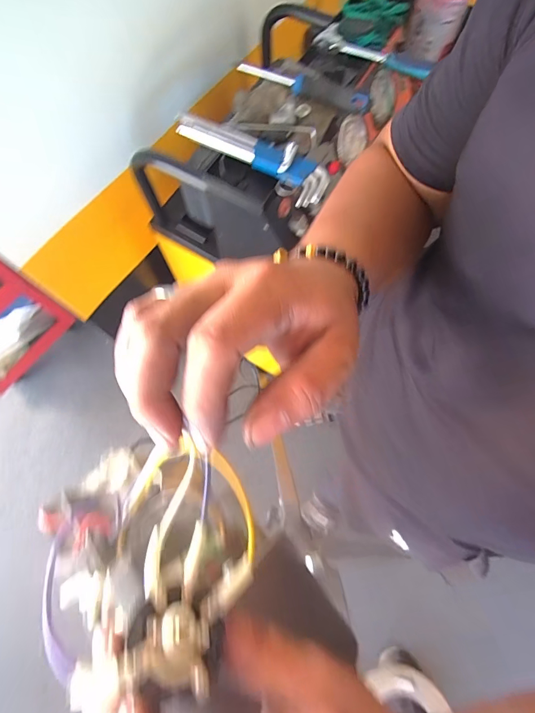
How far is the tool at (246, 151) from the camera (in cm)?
49.4
